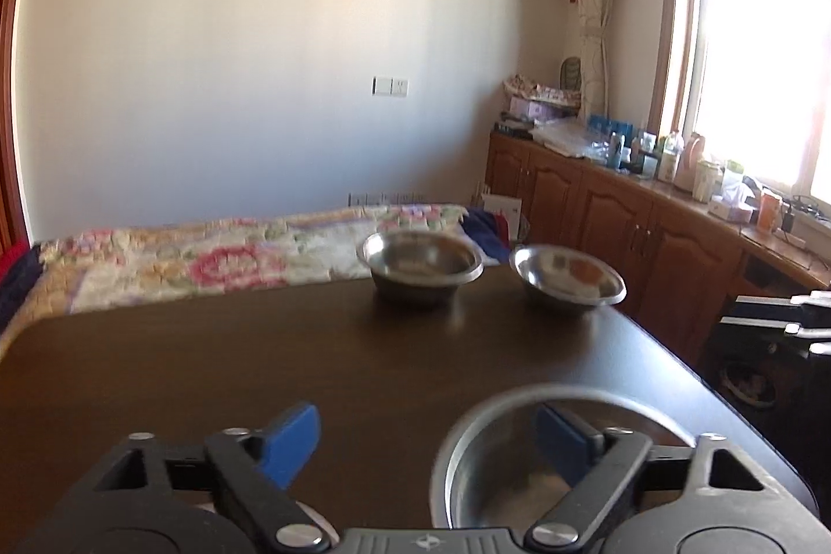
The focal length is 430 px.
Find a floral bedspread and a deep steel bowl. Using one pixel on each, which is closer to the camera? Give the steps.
Floral bedspread: pixel (121, 265), depth ≈ 96.8 cm
Deep steel bowl: pixel (424, 258), depth ≈ 48.8 cm
Depths: 48.8 < 96.8
Answer: deep steel bowl
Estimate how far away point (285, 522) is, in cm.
6.2
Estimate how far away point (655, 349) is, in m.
0.425
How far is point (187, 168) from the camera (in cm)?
173.8
